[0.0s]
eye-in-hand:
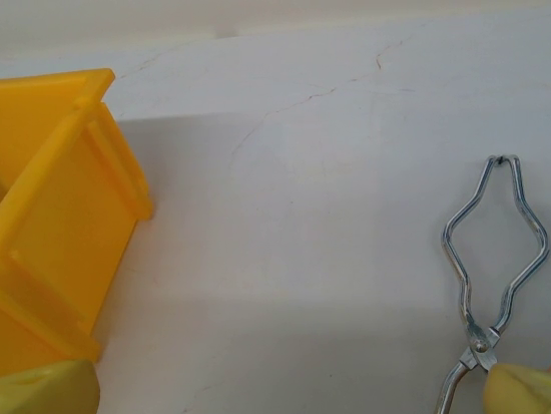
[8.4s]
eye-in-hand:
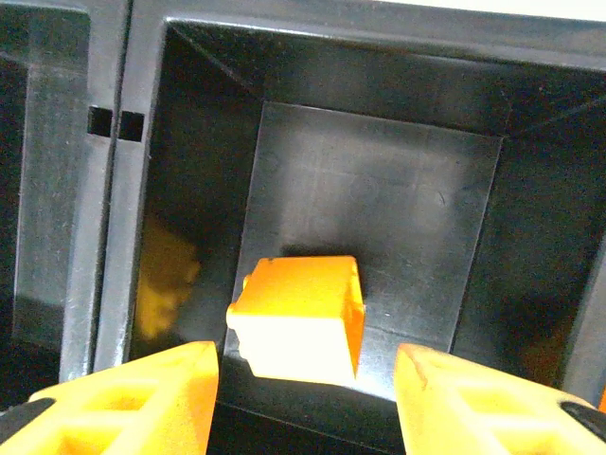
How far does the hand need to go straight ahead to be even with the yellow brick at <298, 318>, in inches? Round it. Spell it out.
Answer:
one inch
